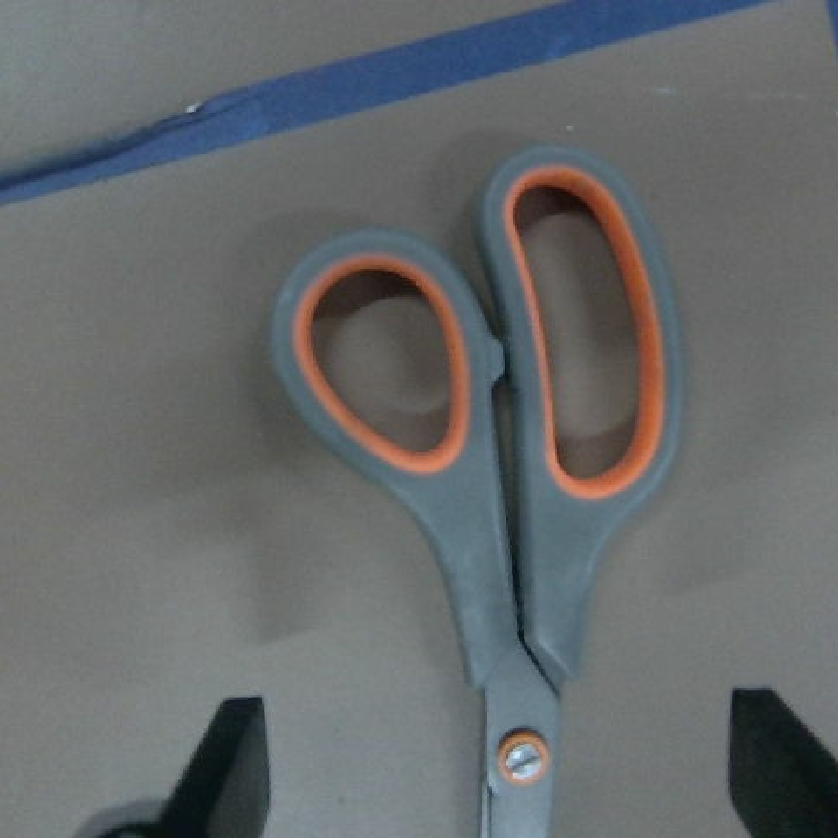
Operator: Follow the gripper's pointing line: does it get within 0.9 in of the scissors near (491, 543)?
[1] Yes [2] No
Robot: 2
